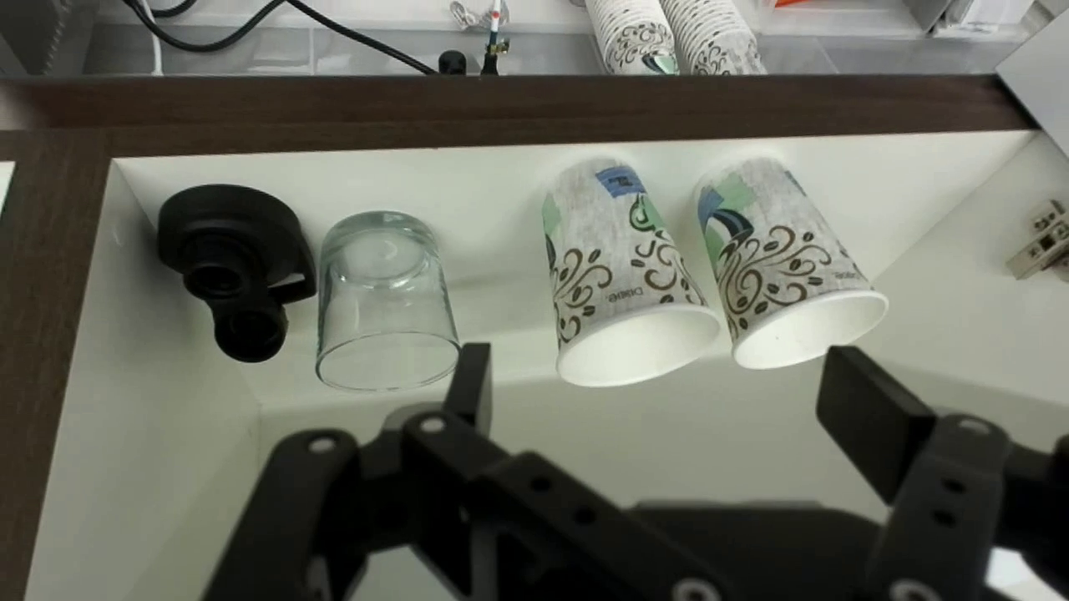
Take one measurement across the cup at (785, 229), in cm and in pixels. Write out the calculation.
True span ≈ 12.7 cm
Endpoints: (767, 157), (817, 355)
Apparent span = sqrt((817 - 767)^2 + (355 - 157)^2) = 204 px
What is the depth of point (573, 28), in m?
0.931
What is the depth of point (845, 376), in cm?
14.7
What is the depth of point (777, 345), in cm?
38.5
